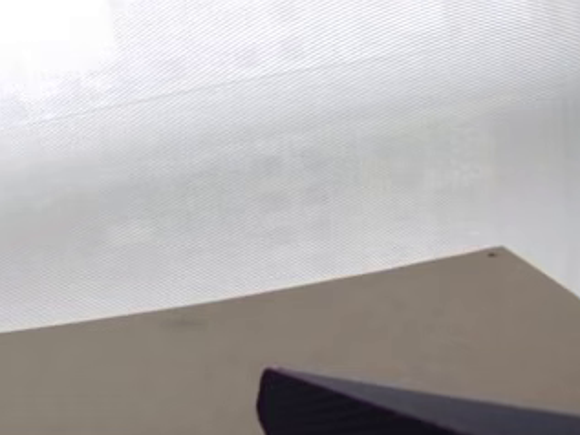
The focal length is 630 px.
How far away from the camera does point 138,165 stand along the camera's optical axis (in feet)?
2.014

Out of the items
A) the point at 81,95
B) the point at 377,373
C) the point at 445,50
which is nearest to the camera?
the point at 377,373

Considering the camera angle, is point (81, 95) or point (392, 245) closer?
point (81, 95)

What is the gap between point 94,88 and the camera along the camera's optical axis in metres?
0.588

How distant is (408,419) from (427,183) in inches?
24.66

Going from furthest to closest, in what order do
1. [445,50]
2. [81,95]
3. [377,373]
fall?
[445,50], [81,95], [377,373]

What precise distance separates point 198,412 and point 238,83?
345 millimetres

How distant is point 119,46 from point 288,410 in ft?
1.801

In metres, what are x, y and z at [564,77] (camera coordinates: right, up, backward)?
(0.340, 0.159, -0.691)

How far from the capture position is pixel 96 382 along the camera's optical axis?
1.415 ft

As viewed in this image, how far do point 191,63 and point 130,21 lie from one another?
72 millimetres

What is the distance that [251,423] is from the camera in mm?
367

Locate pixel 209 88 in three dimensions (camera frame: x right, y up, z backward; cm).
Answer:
(-7.6, 12.7, -61.1)

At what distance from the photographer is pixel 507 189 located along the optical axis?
703 millimetres

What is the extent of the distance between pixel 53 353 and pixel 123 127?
0.237 m

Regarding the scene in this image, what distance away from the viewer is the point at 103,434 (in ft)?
1.192

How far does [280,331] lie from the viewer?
48.9cm

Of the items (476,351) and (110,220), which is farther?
(110,220)

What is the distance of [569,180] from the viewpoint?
71.9cm

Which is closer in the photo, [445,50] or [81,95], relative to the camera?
[81,95]

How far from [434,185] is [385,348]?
0.954 ft

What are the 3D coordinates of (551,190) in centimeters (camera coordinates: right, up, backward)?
(32.3, 3.1, -71.6)

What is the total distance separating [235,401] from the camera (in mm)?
392
